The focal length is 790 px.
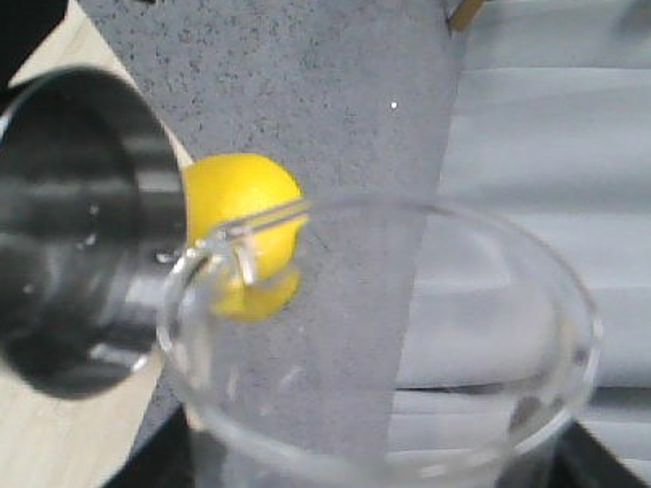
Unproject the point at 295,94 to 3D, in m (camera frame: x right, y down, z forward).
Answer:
(-0.019, -0.096, 0.507)

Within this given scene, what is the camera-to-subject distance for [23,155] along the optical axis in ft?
0.377

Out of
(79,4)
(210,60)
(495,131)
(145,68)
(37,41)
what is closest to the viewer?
(37,41)

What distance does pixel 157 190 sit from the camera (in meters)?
0.133

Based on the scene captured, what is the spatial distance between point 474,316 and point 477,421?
0.014 metres

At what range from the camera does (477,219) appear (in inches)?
3.95

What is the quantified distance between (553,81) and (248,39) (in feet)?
1.426

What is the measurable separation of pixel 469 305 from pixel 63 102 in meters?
0.065

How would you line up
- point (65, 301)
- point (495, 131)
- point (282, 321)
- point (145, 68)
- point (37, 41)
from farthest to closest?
point (495, 131)
point (145, 68)
point (37, 41)
point (65, 301)
point (282, 321)

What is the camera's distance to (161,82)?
15.07 inches

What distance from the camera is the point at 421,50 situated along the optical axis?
73.3 centimetres

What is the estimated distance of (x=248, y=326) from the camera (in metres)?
0.095

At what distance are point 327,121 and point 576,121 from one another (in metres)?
0.314

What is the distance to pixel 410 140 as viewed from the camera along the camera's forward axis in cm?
70.3

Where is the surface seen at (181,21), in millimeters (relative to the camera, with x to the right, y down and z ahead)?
(-71, -110, 397)

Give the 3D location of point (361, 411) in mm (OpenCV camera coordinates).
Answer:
(5, 25, 116)

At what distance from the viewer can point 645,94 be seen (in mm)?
729

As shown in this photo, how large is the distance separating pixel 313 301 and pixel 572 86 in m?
0.739

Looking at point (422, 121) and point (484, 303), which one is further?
point (422, 121)

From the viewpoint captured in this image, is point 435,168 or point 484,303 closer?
point 484,303

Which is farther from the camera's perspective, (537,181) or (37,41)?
(537,181)

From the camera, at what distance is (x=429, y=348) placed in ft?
0.362

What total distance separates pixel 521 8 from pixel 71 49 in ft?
2.238
